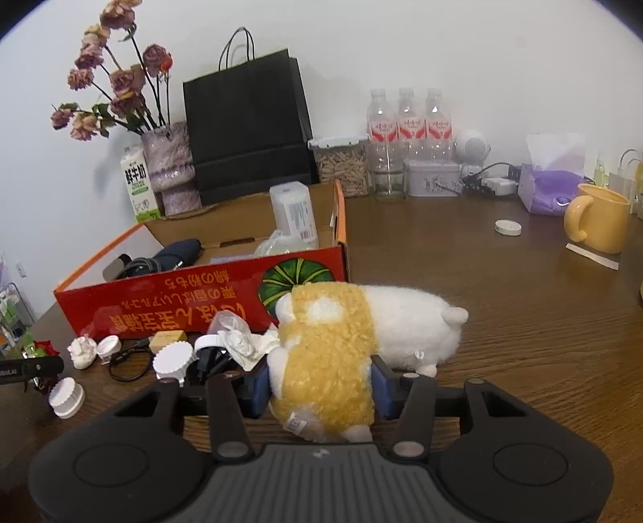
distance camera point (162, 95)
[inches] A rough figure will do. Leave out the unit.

21

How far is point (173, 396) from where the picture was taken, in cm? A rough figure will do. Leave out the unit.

8

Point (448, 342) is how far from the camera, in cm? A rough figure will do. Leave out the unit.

16

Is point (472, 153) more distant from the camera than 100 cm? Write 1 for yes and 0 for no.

0

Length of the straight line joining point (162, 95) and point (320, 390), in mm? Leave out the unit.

770

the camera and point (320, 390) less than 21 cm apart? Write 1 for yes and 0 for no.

1

